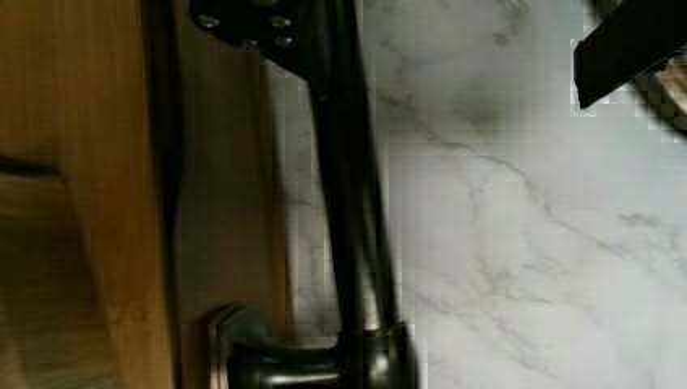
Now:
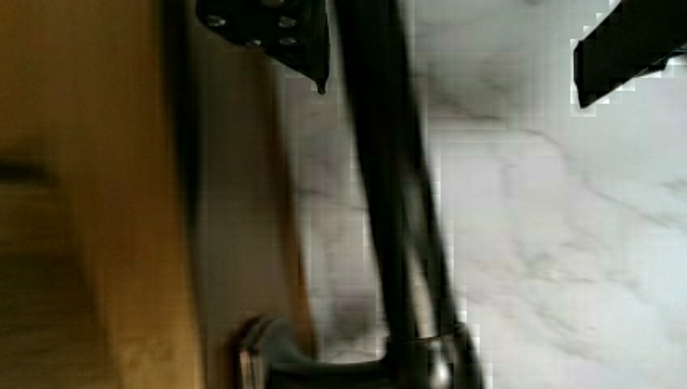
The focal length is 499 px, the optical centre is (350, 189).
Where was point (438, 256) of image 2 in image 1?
[385, 261]
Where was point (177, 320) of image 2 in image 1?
[152, 290]
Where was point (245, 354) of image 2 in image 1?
[213, 327]
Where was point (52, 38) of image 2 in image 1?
[76, 68]
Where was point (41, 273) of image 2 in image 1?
[50, 243]
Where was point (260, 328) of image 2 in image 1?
[232, 309]
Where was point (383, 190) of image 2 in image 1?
[342, 202]
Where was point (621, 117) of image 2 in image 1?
[582, 152]
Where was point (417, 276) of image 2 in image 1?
[365, 276]
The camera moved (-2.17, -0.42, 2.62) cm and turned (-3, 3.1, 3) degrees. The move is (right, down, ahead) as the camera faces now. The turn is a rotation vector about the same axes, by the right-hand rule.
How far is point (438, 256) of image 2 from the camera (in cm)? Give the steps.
Match in image 1: (385, 261)
Lens distortion: small
Without the rotation = (385, 261) rotated by (3, -3.1, -3) degrees = (361, 233)
Disparity in x = 361 - 438 = -77 px
Pixels from centre = 361 - 350 = 11 px
Depth = (focal length · move right - pixels from centre · move ahead) / disparity = (499 · (-2.17) - 11 · 2.62) / (-77) = (-1082.83 - 28.82) / (-77) = -1111.65 / (-77) = 14.4 cm
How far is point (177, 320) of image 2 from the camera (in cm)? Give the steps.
Match in image 1: (152, 290)
Lens distortion: small
Without the rotation = (152, 290) rotated by (3, -3.1, -3) degrees = (127, 276)
Disparity in x = 127 - 177 = -50 px
Pixels from centre = 127 - 350 = -223 px
Depth = (focal length · move right - pixels from centre · move ahead) / disparity = (499 · (-2.17) - (-223) · 2.62) / (-50) = (-1082.83 - (-584.26)) / (-50) = -498.57 / (-50) = 10.0 cm
